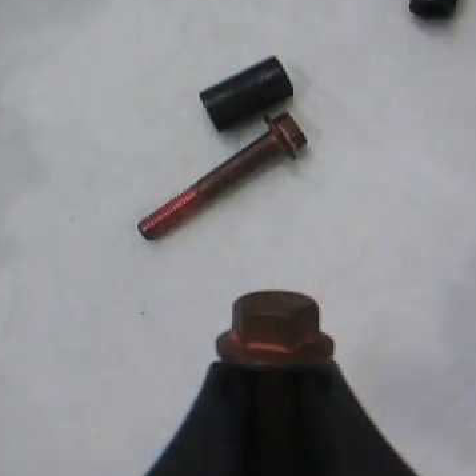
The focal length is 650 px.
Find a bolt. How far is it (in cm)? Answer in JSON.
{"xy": [283, 139], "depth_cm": 25.0}
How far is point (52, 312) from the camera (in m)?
0.261
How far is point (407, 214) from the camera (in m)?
0.260
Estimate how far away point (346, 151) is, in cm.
26.4
